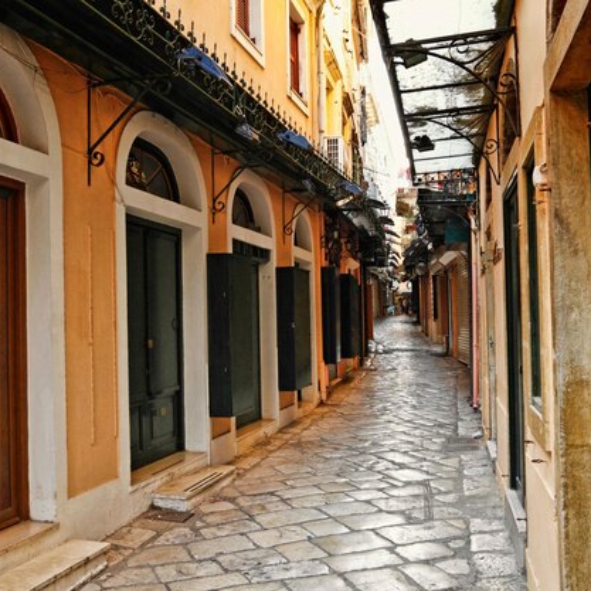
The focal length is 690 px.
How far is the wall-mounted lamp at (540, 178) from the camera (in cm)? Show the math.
Edge pixels: (540, 163), (543, 191)
Actual span ≈ 14.0 cm
Apparent span = √((543 - 540)² + (191 - 163)²) = 28 px
Depth = focal length × actual span / apparent span = 690 × 14.0 / 28 = 345.0 cm
